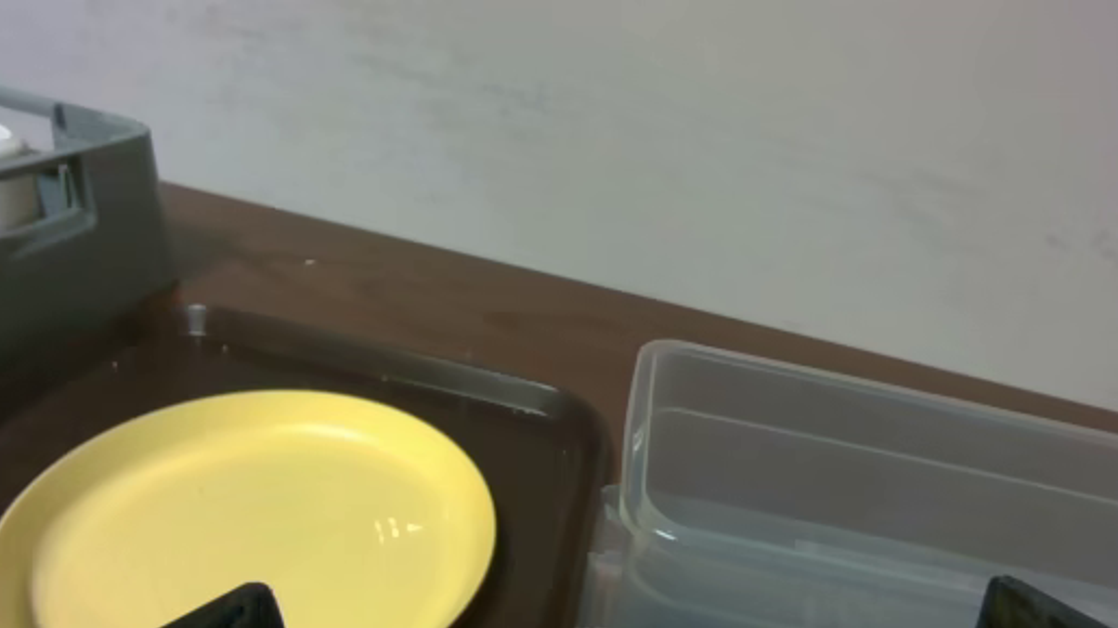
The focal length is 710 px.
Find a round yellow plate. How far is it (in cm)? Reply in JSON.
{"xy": [297, 490], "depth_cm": 32.4}
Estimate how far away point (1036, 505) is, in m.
0.35
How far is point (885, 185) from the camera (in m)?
0.54
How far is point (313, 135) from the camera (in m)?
0.58
